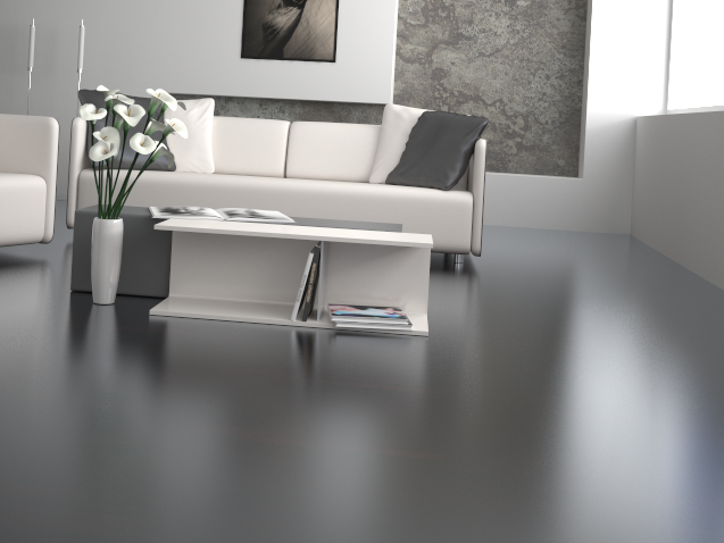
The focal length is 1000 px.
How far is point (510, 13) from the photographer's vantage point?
7.65 metres

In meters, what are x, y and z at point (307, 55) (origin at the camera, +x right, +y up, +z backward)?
(-0.41, 1.66, -7.55)

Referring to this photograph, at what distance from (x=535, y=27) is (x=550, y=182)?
1215mm

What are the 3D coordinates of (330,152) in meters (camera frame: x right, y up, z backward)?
(-0.18, 0.69, -5.82)

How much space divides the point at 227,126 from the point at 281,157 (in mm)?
380

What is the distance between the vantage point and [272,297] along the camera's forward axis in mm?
3779

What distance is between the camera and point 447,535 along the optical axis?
1.84 meters

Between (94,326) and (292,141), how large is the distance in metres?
2.78

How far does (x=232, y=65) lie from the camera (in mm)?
7618

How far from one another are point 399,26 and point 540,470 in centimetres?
599

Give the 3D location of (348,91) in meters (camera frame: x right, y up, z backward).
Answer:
(-0.10, 1.37, -7.57)

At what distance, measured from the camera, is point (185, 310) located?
3.55 metres

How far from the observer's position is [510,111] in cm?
776

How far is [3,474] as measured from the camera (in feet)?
6.41

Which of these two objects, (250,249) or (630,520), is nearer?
(630,520)

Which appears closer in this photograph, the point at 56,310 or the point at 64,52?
the point at 56,310

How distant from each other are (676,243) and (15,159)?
3.76 m

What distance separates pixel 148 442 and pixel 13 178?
2.68 metres

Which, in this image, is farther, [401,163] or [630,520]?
[401,163]

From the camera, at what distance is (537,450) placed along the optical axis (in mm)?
2350

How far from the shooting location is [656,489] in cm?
216

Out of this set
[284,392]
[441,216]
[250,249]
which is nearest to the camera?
[284,392]

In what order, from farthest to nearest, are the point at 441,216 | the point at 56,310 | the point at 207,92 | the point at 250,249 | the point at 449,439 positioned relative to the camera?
1. the point at 207,92
2. the point at 441,216
3. the point at 250,249
4. the point at 56,310
5. the point at 449,439
